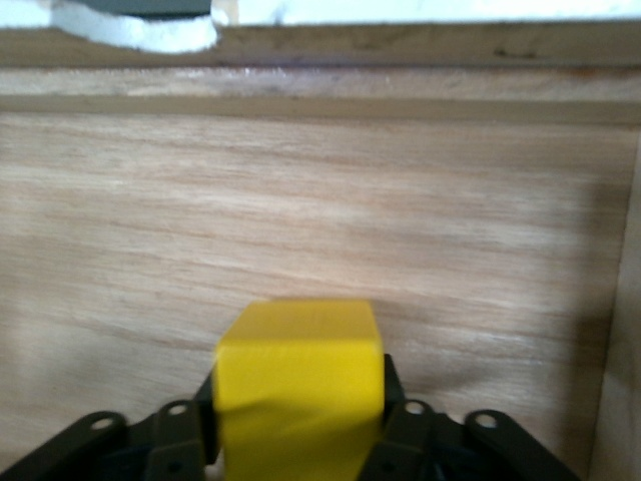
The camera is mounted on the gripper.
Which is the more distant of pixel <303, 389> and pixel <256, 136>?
pixel <256, 136>
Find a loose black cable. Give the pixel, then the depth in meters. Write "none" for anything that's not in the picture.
none
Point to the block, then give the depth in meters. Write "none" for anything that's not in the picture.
<301, 386>, 0.114m
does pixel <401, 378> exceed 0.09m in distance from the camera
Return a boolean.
true
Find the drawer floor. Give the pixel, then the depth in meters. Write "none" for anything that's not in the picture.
<301, 199>, 0.157m
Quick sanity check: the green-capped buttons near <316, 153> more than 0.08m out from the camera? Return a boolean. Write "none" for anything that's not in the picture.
none
